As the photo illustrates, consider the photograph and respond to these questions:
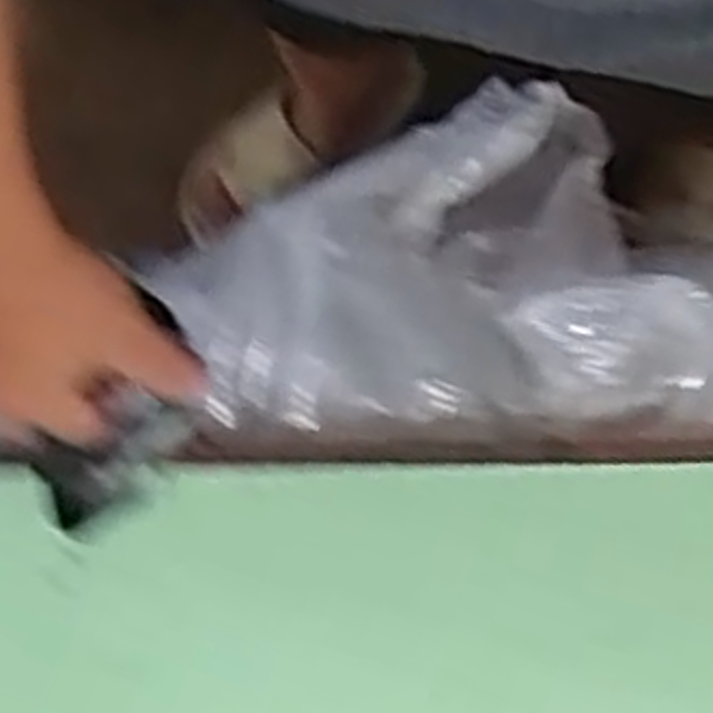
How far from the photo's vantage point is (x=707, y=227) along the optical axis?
1.210 m

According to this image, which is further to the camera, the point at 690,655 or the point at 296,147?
the point at 296,147

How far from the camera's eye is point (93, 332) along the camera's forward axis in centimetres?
59.7

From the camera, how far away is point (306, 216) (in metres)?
0.784

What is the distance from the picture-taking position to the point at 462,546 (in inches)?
28.83

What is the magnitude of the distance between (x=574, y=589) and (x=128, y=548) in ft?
0.726

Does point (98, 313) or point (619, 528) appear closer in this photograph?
point (98, 313)

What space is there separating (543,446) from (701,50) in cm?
22.4

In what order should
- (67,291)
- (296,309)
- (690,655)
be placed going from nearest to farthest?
(67,291) < (690,655) < (296,309)

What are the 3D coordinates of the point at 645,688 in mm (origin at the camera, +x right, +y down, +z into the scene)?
(142, 163, 703)

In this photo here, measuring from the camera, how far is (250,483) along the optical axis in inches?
29.13

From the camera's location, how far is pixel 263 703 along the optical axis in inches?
28.48

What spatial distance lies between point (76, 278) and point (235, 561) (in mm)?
211

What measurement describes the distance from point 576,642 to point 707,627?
0.215 ft

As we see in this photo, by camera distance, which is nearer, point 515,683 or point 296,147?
point 515,683

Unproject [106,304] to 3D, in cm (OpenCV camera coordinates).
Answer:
(-9.9, -2.1, 59.0)

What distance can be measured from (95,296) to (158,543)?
186mm

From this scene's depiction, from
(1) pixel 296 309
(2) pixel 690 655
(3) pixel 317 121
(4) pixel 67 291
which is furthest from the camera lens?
(3) pixel 317 121

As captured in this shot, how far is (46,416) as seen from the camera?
638mm

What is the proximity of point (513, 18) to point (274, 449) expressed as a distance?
259mm

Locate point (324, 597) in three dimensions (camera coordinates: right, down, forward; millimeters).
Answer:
(-15, 121, 733)

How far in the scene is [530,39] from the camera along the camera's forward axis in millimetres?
643

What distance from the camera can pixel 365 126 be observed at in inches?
50.96
